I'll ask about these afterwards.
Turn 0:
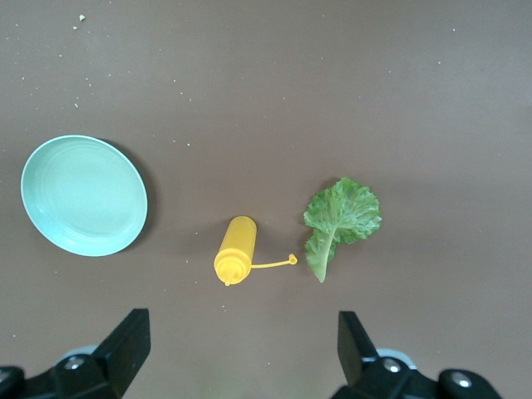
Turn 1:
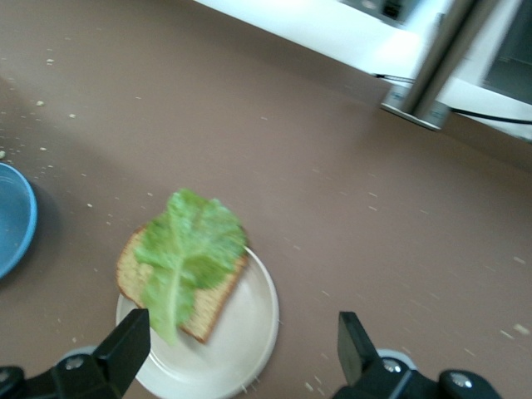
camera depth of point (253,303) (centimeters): 39.8
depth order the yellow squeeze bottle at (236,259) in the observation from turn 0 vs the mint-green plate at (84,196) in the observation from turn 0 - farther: mint-green plate
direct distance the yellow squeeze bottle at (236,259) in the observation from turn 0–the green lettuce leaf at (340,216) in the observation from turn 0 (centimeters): 20.0
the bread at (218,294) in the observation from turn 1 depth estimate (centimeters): 38.8
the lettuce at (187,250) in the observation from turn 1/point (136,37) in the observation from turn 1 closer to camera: lettuce at (187,250) in the observation from turn 1
